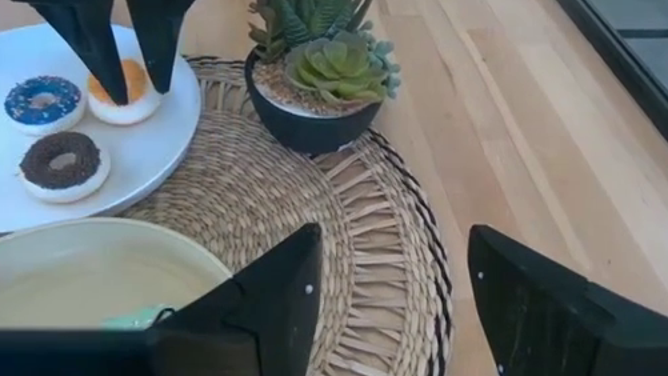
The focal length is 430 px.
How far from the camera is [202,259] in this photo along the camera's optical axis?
0.839ft

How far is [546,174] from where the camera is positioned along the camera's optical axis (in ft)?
1.164

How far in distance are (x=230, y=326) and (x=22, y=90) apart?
0.337 meters

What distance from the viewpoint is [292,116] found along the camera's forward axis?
11.28 inches

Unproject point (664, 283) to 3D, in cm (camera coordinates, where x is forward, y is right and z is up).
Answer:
(30.6, 24.5, -7.1)

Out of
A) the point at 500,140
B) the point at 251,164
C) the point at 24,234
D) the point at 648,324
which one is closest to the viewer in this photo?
the point at 648,324

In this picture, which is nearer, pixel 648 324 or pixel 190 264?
pixel 648 324

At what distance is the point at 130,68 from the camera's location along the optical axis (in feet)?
1.084

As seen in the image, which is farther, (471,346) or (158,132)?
(158,132)

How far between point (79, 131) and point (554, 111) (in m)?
0.405

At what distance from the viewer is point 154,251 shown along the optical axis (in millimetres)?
264

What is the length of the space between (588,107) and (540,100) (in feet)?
0.162

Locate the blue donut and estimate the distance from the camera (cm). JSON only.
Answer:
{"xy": [43, 99], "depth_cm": 31.4}

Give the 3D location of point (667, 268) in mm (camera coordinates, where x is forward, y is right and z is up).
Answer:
(313, 252, -61)

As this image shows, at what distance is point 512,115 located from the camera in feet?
1.288

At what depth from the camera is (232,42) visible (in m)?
0.417

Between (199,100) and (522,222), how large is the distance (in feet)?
0.868

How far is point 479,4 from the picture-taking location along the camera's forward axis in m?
0.499

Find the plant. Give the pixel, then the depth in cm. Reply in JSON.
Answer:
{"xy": [323, 42], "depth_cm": 29.5}
